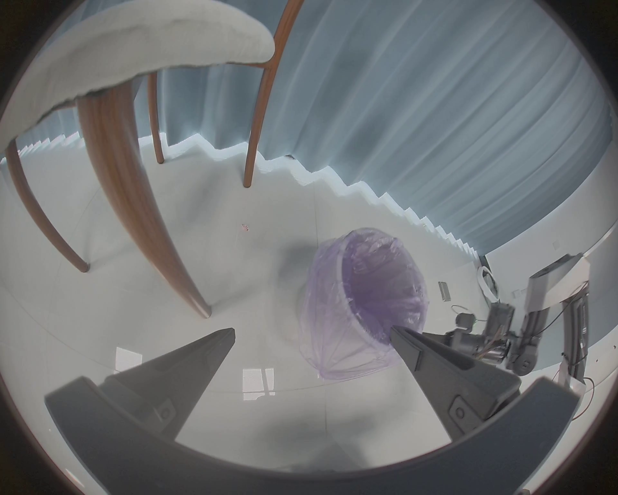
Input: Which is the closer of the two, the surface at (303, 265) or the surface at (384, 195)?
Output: surface at (303, 265)
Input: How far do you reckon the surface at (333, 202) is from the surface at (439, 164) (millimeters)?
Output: 587
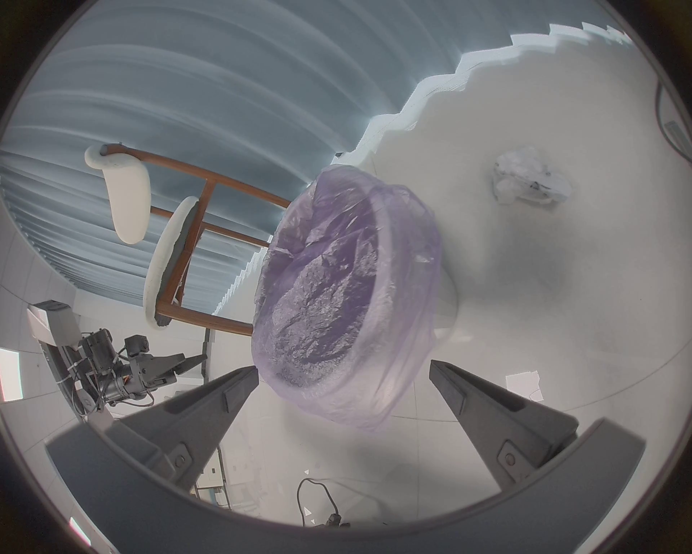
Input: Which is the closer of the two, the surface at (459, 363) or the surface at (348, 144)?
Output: surface at (459, 363)
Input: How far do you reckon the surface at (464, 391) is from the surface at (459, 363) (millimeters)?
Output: 239
